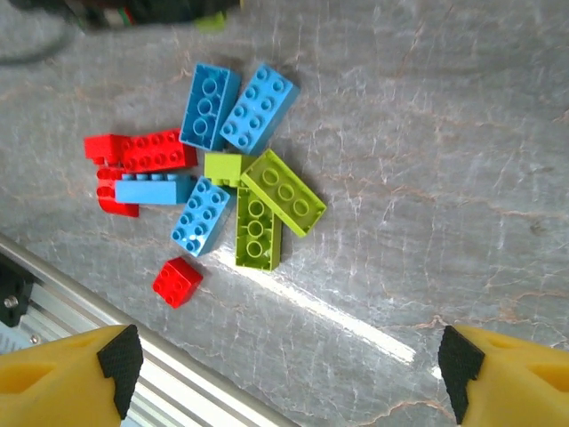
<question>Someone behind the camera is looking at the light blue lego near x=140, y=189. Which way should they turn their head to see the binned blue brick near x=261, y=107, right or left?</question>
<answer>right</answer>
<question>Should a planner that only sees the right half of the picture be able to grasp the light blue lego near x=140, y=189?</question>
<answer>no</answer>
